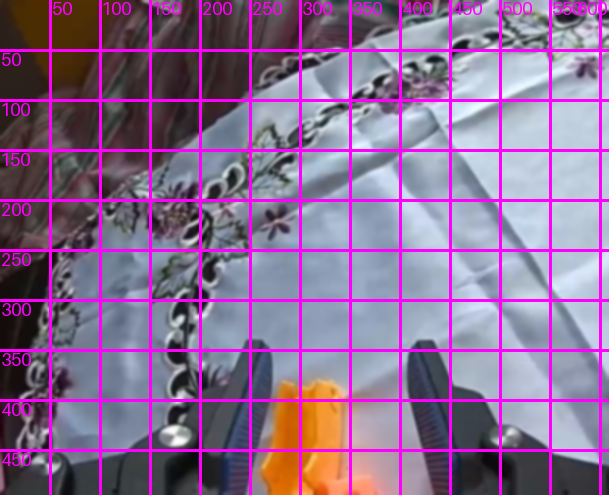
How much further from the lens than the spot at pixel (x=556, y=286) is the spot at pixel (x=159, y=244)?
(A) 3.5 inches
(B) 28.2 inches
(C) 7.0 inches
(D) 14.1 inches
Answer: C
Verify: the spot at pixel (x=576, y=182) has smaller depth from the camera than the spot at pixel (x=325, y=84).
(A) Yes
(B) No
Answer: A
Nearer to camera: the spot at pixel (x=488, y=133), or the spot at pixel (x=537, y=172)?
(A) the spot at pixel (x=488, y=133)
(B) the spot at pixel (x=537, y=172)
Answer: B
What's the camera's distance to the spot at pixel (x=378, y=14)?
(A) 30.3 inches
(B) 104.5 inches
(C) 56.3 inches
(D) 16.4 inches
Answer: D
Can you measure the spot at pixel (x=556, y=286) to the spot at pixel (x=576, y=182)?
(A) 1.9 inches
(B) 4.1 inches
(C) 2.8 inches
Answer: C
